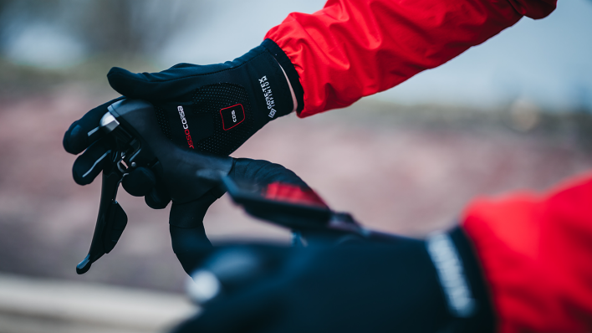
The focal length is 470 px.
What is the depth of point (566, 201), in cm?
21.8
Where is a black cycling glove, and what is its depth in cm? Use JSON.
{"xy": [193, 111], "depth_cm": 39.9}
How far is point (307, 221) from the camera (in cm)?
29.4
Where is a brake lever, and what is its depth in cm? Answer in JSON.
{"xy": [111, 185], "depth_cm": 37.6}
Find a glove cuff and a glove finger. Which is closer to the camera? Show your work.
Glove cuff: at (287, 70), depth ≈ 42.1 cm
Glove finger: at (153, 84), depth ≈ 37.5 cm
Comparison: 37.5 < 42.1
Answer: glove finger
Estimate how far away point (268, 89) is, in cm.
42.3
